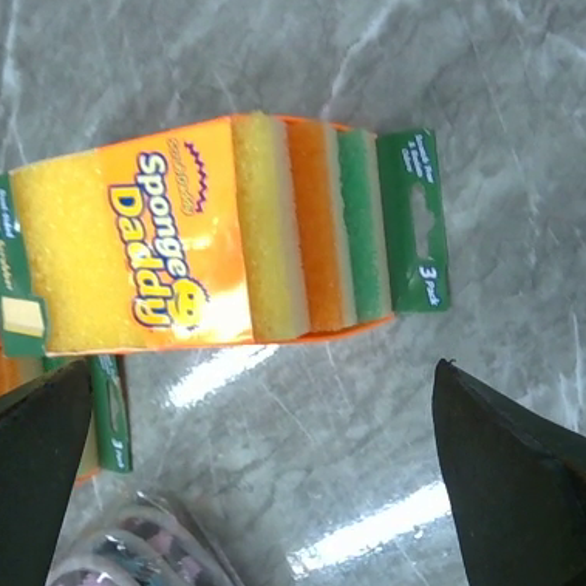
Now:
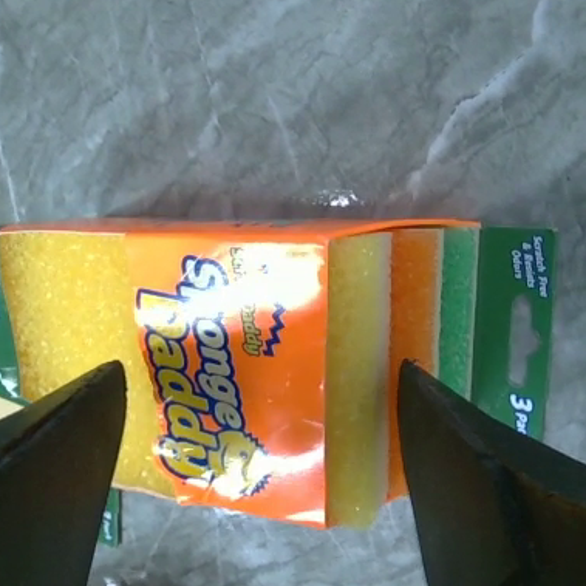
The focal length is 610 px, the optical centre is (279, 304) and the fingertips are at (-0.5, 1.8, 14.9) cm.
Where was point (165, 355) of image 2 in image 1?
[130, 231]
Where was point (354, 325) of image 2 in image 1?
[257, 178]
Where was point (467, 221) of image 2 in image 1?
[361, 128]
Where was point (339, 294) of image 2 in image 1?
[242, 156]
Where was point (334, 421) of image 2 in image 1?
[249, 252]
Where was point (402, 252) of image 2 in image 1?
[296, 136]
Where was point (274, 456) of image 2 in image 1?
[211, 292]
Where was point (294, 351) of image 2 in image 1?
[216, 204]
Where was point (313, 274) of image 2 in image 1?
[222, 144]
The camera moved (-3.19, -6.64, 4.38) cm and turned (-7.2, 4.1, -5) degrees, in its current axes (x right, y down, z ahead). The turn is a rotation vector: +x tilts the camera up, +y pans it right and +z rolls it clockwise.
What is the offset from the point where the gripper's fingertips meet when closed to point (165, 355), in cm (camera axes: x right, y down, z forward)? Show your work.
In image 1: (130, 231)
Lens distortion: small
Without the rotation = (130, 231) rotated by (7.2, -4.1, 5) degrees = (89, 134)
Parallax in y = 134 - 355 = -221 px
Pixels from centre = 134 - 304 = -170 px
Depth = (focal length × move down - pixels from centre × move ahead) / parallax = (610 × (-6.64) - (-170) × 4.38) / (-221) = (-4050.4 - (-744.6)) / (-221) = -3305.8 / (-221) = 15.0 cm
Right of the camera = (x - centre x) × depth / focal length = (165 - 279) × 15.0 / 610 = -2.8 cm
Down from the camera = (y - centre y) × depth / focal length = (355 - 304) × 15.0 / 610 = 1.3 cm
From the fingertips = (right, down, depth) - fingertips = (-2.8, 1.3, 15.0) - (-0.5, 1.8, 14.9) = (-2.3, -0.5, 0.1) cm
Between the fingers? maybe
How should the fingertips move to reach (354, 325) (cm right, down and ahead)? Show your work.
In image 1: (257, 178)
Lens distortion: small
Without the rotation = (257, 178) rotated by (7.2, -4.1, 5) degrees = (227, 91)
Parallax in y = 91 - 325 = -234 px
Pixels from centre = 91 - 304 = -213 px
Depth = (focal length × move down - pixels from centre × move ahead) / parallax = (610 × (-6.64) - (-213) × 4.38) / (-234) = (-4050.4 - (-932.94)) / (-234) = -3117.46 / (-234) = 13.3 cm
Right of the camera = (x - centre x) × depth / focal length = (354 - 279) × 13.3 / 610 = 1.6 cm
Down from the camera = (y - centre y) × depth / focal length = (325 - 304) × 13.3 / 610 = 0.5 cm
From the fingertips = (right, down, depth) - fingertips = (1.6, 0.5, 13.3) - (-0.5, 1.8, 14.9) = (2.1, -1.3, -1.6) cm
Between the fingers? no
